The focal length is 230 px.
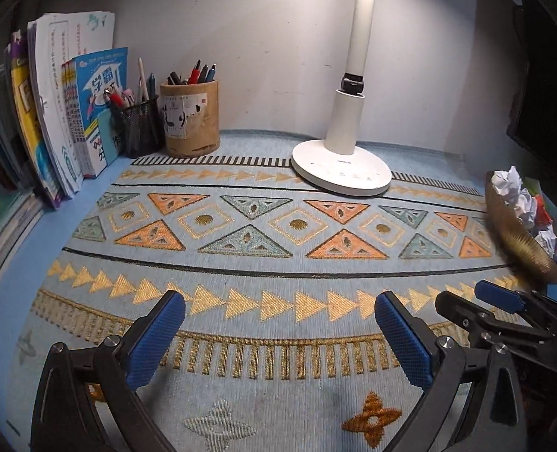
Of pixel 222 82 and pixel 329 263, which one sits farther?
pixel 222 82

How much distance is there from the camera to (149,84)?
0.307 meters

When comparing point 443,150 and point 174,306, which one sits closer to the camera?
point 174,306

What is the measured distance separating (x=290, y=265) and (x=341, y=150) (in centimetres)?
23.0

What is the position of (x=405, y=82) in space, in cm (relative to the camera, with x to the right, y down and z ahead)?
(23.8, -26.9, 32.0)

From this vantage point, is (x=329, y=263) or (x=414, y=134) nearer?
(x=329, y=263)

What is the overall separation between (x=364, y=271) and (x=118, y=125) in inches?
17.75

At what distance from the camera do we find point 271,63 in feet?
1.042

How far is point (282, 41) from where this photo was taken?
0.290 meters

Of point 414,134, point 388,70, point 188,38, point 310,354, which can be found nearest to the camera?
point 310,354

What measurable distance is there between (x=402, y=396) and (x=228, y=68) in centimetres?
48.0

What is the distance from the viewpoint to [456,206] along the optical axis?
30.6cm

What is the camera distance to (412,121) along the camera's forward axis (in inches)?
14.58

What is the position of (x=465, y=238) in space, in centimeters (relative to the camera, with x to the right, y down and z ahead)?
(26.8, 1.8, 24.8)

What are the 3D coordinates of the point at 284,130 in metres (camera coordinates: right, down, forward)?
(0.011, -0.178, 0.402)

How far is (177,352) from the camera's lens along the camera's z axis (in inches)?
5.21

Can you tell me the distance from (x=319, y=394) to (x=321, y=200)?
213mm

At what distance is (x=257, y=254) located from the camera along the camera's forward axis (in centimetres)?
20.7

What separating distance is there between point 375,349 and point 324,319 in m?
0.048

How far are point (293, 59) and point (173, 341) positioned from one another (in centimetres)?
41.5

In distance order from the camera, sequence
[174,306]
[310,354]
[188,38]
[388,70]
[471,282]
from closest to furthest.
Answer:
[174,306]
[310,354]
[471,282]
[188,38]
[388,70]

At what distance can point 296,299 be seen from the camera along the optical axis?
0.176m

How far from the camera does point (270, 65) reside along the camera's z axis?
32.0 cm
